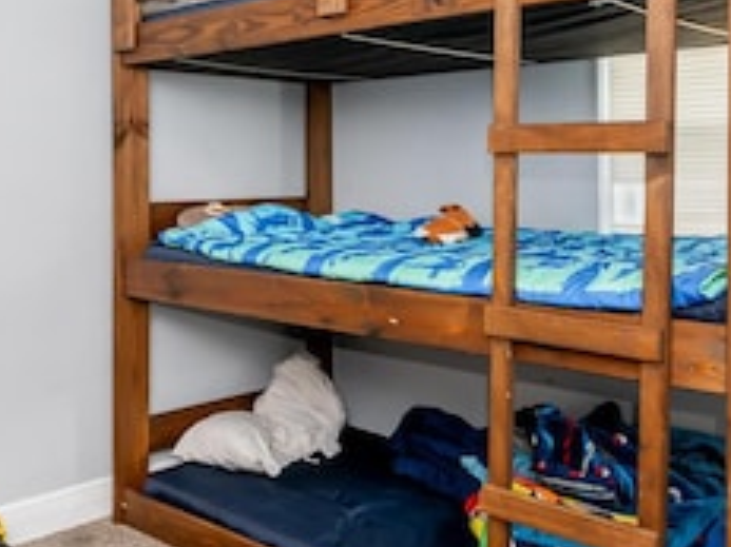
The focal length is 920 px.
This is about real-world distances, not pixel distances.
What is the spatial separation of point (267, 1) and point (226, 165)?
96 centimetres

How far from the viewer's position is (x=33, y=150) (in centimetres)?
260

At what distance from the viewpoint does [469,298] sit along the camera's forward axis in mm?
2033

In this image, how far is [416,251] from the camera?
2.37 m

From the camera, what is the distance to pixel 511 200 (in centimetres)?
187

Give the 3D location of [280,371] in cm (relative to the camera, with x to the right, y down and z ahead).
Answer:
(-31, 33, 323)

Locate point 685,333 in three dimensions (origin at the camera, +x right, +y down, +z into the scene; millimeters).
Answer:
(553, 95, 1736)

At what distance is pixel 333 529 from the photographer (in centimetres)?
246

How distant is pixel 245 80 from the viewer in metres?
3.17

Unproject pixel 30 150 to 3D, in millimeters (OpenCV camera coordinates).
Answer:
(-995, -365, 2596)

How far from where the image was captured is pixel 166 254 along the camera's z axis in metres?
2.71

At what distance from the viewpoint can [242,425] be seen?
116 inches

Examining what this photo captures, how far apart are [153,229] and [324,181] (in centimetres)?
78

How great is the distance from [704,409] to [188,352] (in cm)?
157

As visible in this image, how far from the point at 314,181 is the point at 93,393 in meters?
1.13

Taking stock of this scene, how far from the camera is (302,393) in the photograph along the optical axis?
3175 mm

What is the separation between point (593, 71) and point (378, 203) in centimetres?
91

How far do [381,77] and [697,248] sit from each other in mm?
1392
